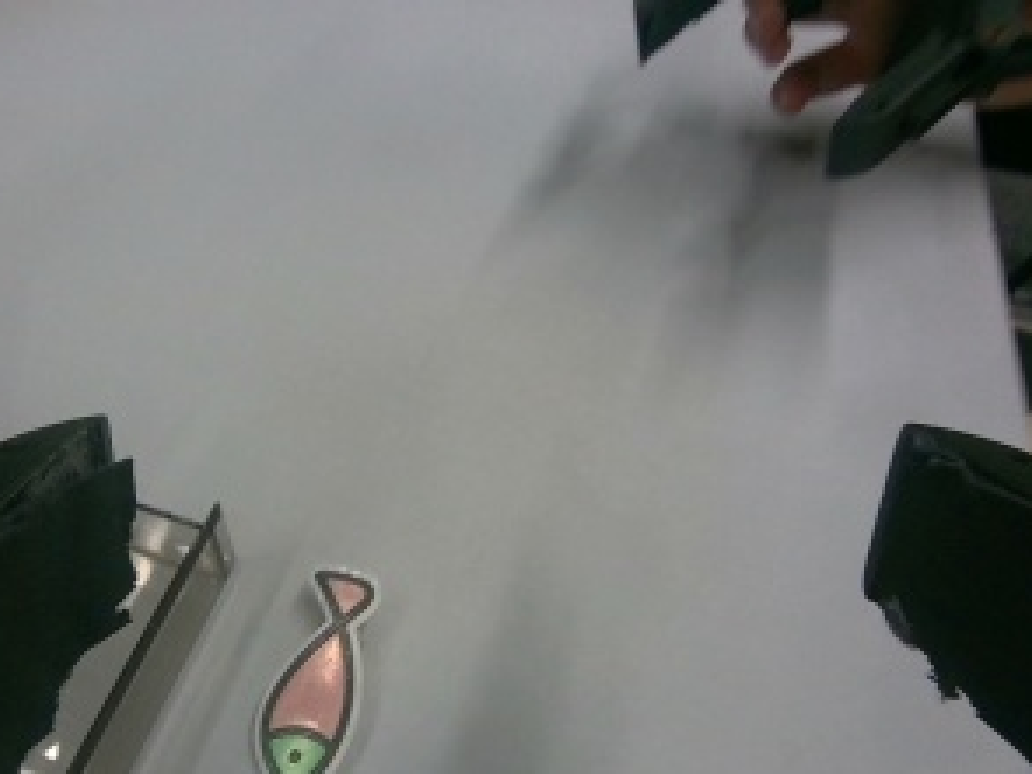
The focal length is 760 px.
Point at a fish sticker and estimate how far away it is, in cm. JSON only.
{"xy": [313, 684], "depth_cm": 18.7}
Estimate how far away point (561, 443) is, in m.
0.24
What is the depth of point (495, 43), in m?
0.40
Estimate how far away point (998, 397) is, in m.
0.26
